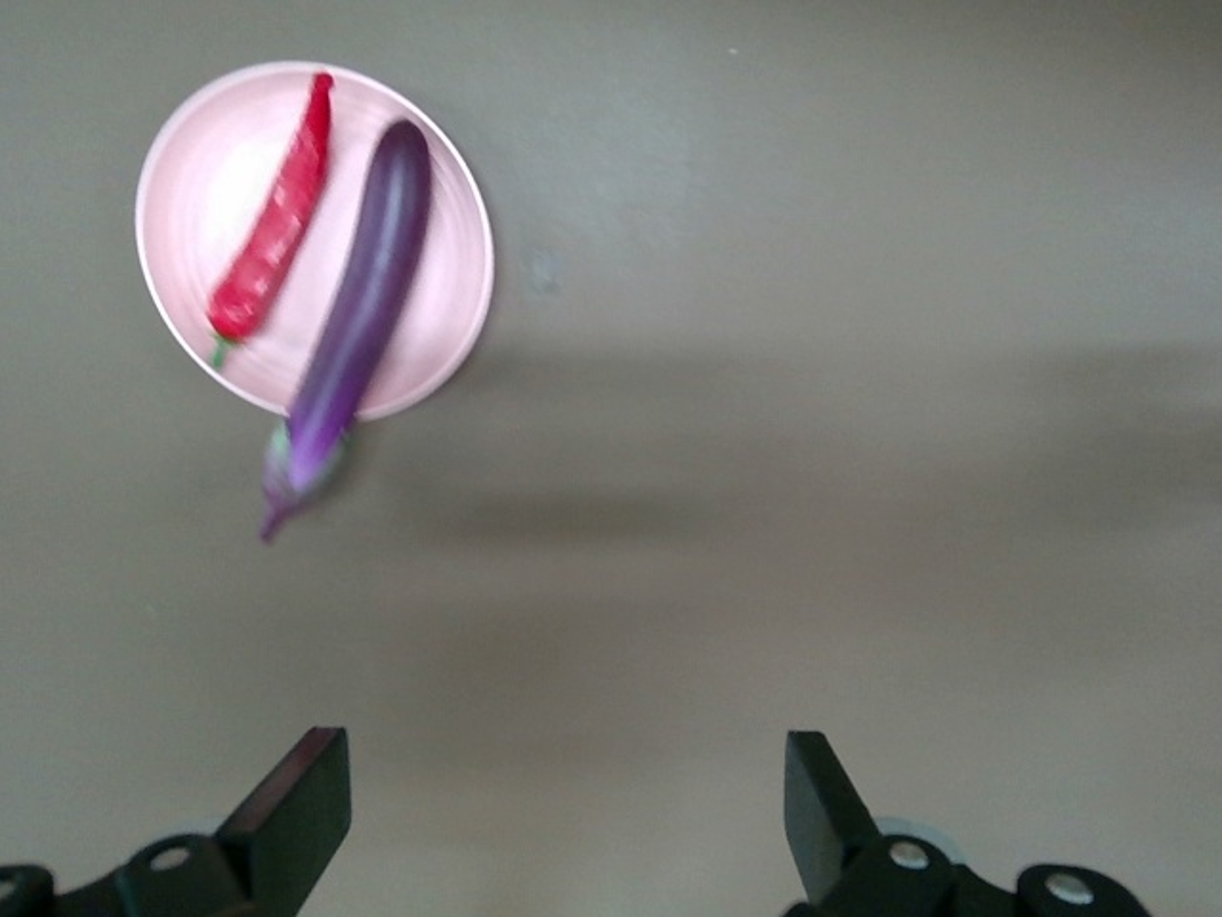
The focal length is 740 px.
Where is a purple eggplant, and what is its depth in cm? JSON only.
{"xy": [302, 457], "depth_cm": 42.5}
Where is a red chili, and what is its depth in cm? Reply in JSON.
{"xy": [239, 304], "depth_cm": 42.9}
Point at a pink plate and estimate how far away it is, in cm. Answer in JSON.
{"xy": [214, 157], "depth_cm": 42.1}
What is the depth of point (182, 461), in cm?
47.6
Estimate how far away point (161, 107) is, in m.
0.422
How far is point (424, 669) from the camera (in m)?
0.530
